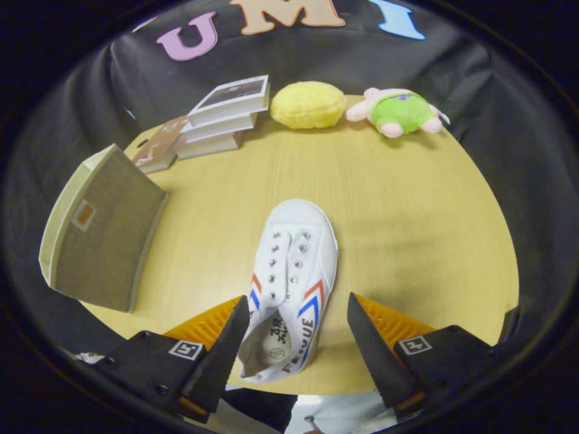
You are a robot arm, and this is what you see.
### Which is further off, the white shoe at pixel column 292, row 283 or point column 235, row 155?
point column 235, row 155

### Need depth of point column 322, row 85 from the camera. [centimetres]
34.7 centimeters

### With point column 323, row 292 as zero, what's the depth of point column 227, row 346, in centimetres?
-10.2 centimeters

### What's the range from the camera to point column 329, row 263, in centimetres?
20.4 centimeters

